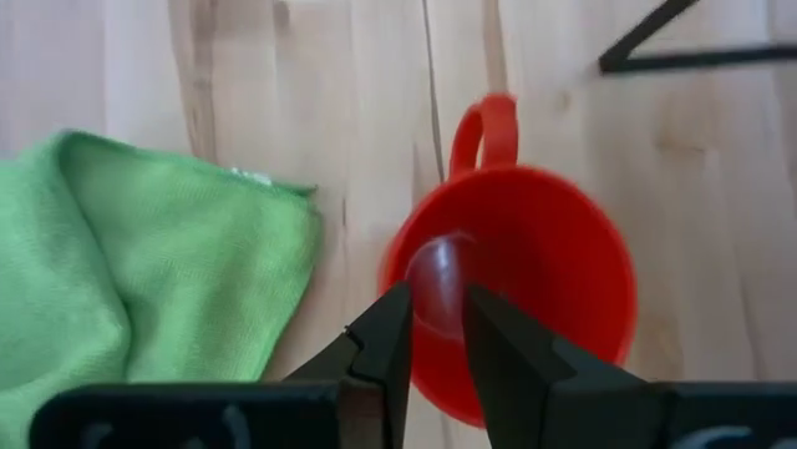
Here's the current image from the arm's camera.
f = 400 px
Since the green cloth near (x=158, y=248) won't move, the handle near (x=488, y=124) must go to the left in the image to meet it.
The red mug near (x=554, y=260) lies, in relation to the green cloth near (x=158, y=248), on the right side of it in the image.
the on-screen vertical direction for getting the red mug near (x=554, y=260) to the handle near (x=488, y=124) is up
